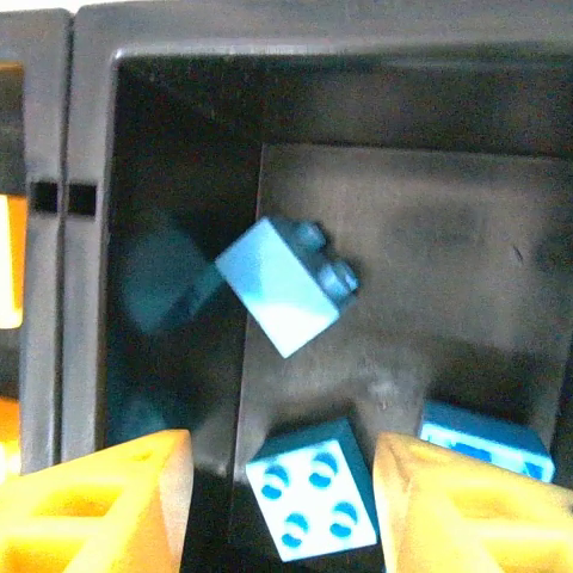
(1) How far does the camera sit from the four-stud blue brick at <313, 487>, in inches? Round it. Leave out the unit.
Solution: 5
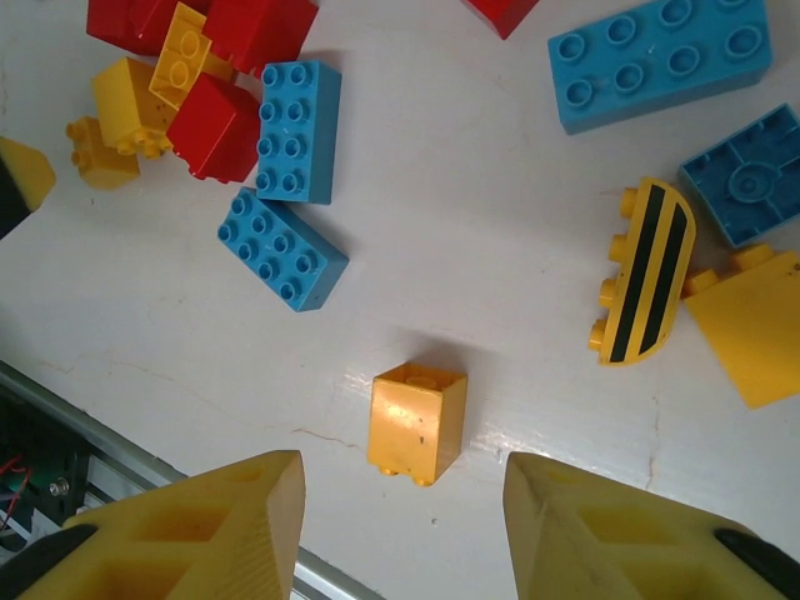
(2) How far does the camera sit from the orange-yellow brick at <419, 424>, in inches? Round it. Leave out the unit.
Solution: 8
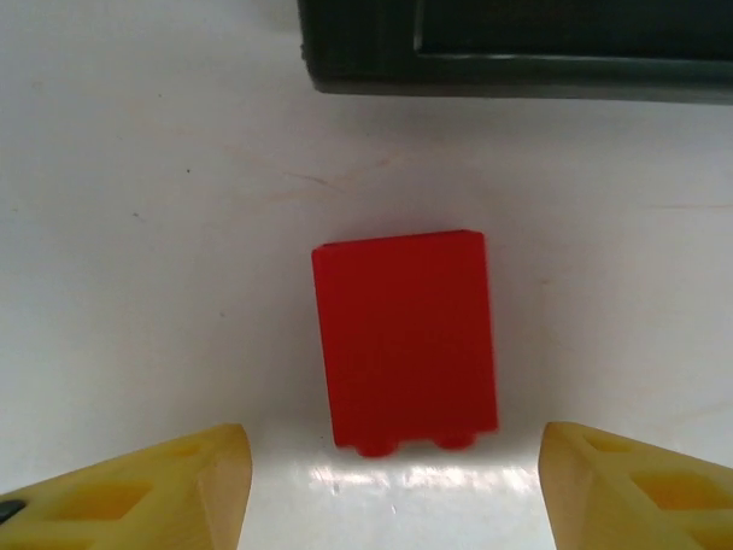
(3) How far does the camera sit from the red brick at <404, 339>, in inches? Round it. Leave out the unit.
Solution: 3
